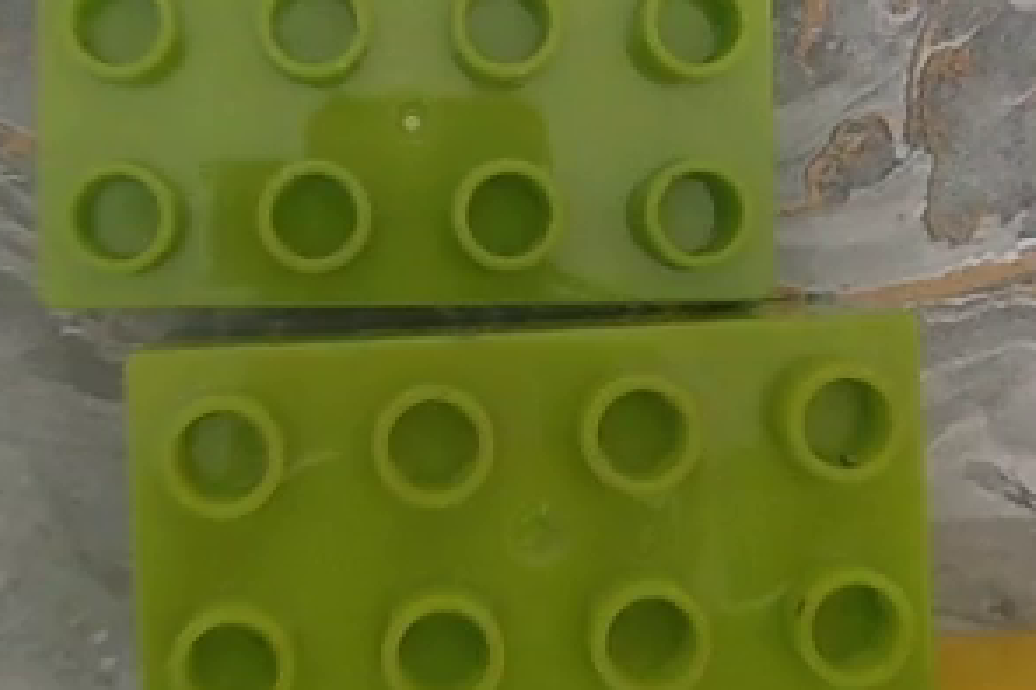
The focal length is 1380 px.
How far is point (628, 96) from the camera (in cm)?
11.9
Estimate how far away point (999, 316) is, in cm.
13.1
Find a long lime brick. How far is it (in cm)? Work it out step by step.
Position in the image: (285, 124)
Opposite edges: (40, 124), (771, 124)
Span in pixels = 771 − 40 = 731 px
Real span ≈ 6.2 cm
Distance = focal length × real span ÷ span in pixels = 1380 × 6.2 ÷ 731 = 11.7 cm
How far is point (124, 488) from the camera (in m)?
0.13
